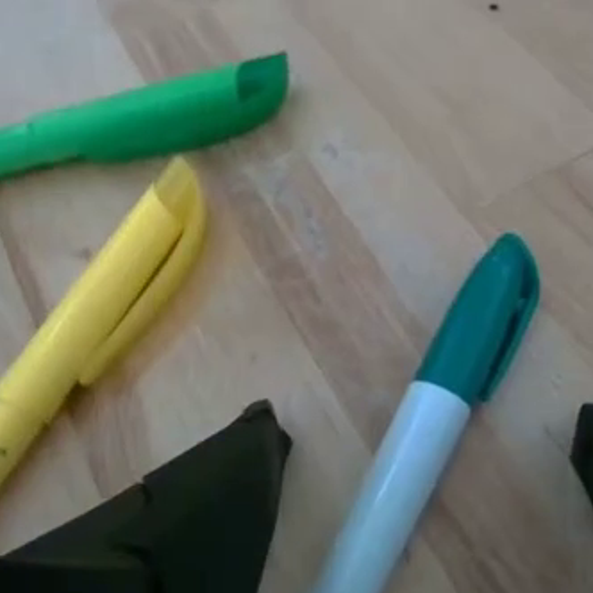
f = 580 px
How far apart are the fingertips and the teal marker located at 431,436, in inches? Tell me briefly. The teal marker located at 431,436 lies roughly 0.3 inches from the fingertips.
